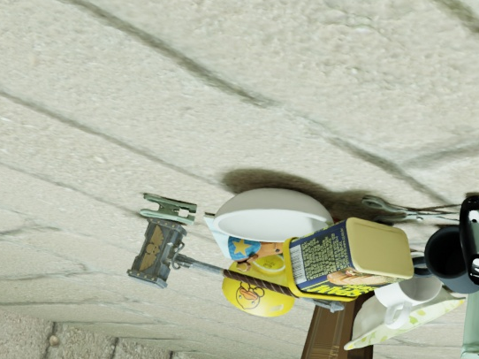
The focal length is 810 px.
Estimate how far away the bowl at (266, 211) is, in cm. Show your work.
Edge pixels: (214, 217), (332, 217)
Physical size across the view: about 14.7 cm
Size in pixels = 332 - 214 = 118 px
Distance = focal length * physical size / size in pixels = 810 * 14.7 / 118 = 100.9 cm
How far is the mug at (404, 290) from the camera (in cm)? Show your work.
Edge pixels: (384, 324), (437, 278)
Physical size across the view: about 10.4 cm
Size in pixels = sqrt((437 - 384)^2 + (324 - 278)^2) = 70 px
Distance = focal length * physical size / size in pixels = 810 * 10.4 / 70 = 120.3 cm
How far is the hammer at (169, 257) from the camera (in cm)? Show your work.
Edge pixels: (142, 244), (342, 310)
Physical size across the view: about 31.0 cm
Size in pixels = sqrt((342 - 142)^2 + (310 - 244)^2) = 211 px
Distance = focal length * physical size / size in pixels = 810 * 31.0 / 211 = 119.0 cm
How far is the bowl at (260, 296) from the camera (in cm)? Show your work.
Edge pixels: (225, 298), (295, 298)
Physical size across the view: about 10.8 cm
Size in pixels = 295 - 225 = 70 px
Distance = focal length * physical size / size in pixels = 810 * 10.8 / 70 = 125.0 cm
